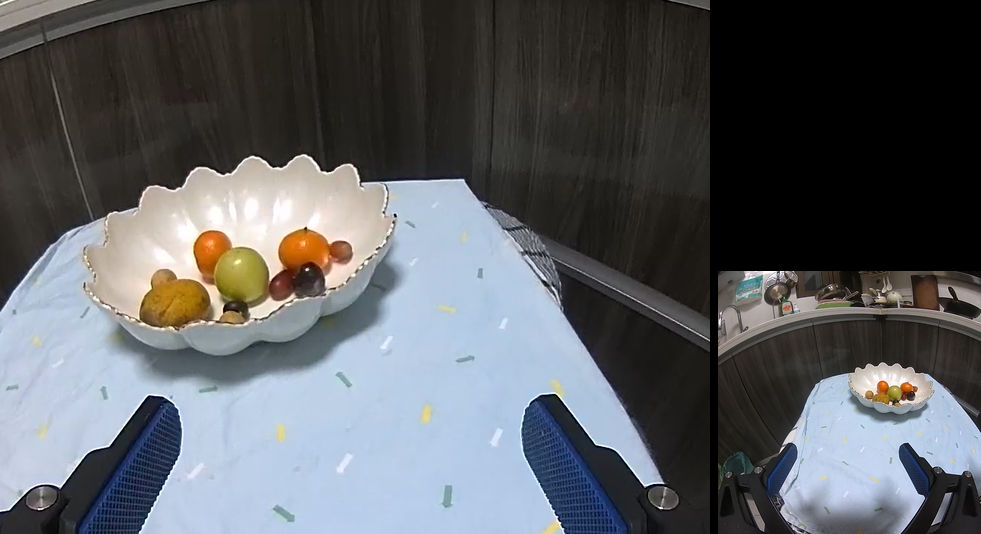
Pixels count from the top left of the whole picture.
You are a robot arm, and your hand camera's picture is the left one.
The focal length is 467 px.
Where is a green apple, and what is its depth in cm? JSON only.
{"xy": [241, 272], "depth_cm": 38.0}
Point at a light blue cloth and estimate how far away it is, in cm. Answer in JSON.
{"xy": [344, 466], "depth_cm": 26.6}
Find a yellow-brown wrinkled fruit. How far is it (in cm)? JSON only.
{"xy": [171, 301], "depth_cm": 34.4}
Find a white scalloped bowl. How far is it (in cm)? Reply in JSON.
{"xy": [237, 201], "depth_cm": 50.5}
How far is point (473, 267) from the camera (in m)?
0.42
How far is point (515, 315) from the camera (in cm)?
36.0
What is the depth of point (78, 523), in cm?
6.1
